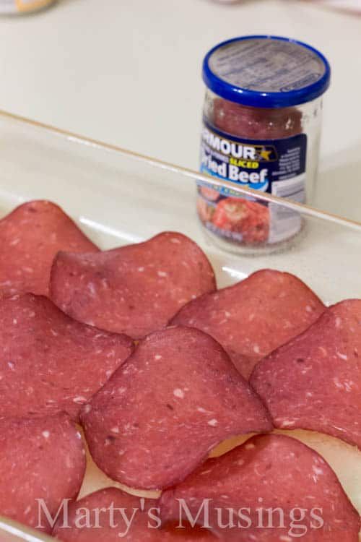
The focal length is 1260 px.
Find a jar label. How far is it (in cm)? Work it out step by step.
Pixel: (255, 175)
Endpoints: (243, 139), (262, 243)
Size in pixels = √((262 − 243)² + (243 − 139)²) = 106 px
Real size ≈ 5.5 cm
Distance = focal length × real size / size in pixels = 1260 × 5.5 / 106 = 65.4 cm
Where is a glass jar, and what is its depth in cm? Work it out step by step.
Pixel: (261, 137)
Endpoints: (246, 250), (272, 37)
Size in pixels = √((272 − 246)² + (250 − 37)²) = 215 px
Real size ≈ 11.0 cm
Distance = focal length × real size / size in pixels = 1260 × 11.0 / 215 = 64.5 cm
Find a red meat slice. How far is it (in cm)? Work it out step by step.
Pixel: (169, 410)
Endpoints: (94, 457), (234, 368)
Size in pixels = √((234 − 94)² + (457 − 368)²) = 166 px
Real size ≈ 7.6 cm
Distance = focal length × real size / size in pixels = 1260 × 7.6 / 166 = 57.7 cm
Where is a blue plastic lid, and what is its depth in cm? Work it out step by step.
Pixel: (266, 71)
Endpoints: (203, 67), (330, 74)
Size in pixels = √((330 − 203)² + (74 − 67)²) = 127 px
Real size ≈ 6.5 cm
Distance = focal length × real size / size in pixels = 1260 × 6.5 / 127 = 64.5 cm
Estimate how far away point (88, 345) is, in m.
0.616
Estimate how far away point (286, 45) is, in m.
0.679
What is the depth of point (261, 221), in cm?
65.6
